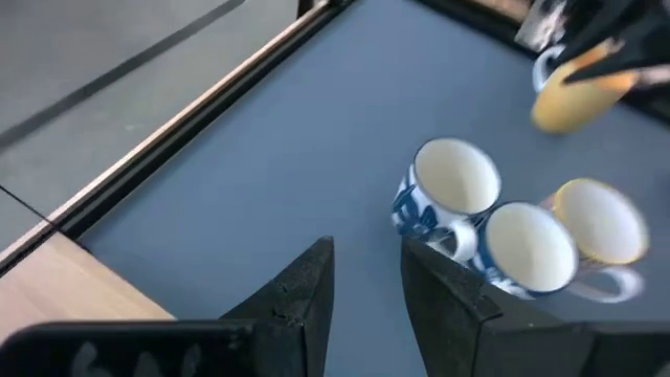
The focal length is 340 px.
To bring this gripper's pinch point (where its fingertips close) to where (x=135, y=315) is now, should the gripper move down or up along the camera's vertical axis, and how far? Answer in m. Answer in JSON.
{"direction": "down", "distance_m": 0.082}

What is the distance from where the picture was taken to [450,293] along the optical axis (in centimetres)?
6.9

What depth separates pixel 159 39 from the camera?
1727mm

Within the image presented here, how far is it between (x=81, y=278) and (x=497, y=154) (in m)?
0.50

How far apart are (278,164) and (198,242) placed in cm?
12.8

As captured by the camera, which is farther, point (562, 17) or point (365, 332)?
point (562, 17)

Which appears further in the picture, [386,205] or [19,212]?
[19,212]

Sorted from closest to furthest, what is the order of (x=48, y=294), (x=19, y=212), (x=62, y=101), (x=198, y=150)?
(x=48, y=294)
(x=198, y=150)
(x=19, y=212)
(x=62, y=101)

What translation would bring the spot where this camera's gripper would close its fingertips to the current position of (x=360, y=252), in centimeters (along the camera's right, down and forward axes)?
(1.5, 4.8, 26.3)

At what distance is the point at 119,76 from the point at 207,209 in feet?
5.18

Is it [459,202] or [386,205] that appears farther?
[386,205]

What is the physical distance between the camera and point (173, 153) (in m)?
0.40

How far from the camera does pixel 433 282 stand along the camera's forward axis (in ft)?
0.25

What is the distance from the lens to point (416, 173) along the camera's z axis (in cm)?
30.5

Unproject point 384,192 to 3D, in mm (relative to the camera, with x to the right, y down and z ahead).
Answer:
(57, 0, 416)

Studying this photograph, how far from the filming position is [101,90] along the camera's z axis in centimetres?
151.3

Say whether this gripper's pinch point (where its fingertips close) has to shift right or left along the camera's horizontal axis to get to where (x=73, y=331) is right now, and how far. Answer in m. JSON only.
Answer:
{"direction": "left", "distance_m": 0.038}

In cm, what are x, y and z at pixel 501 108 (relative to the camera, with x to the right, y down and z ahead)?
(25.5, -13.0, 52.5)

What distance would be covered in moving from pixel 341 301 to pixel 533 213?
7.80 inches

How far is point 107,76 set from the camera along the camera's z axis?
1556 millimetres

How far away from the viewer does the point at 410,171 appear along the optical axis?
311 mm

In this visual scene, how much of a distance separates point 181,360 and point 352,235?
1.143ft

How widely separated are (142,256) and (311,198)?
0.604 feet

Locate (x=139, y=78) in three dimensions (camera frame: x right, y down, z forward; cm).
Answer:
(-93.1, -53.5, 157.9)

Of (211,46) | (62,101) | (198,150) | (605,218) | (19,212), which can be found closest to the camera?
(605,218)

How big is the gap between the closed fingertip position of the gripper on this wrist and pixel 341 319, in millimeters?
249

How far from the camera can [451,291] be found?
69 mm
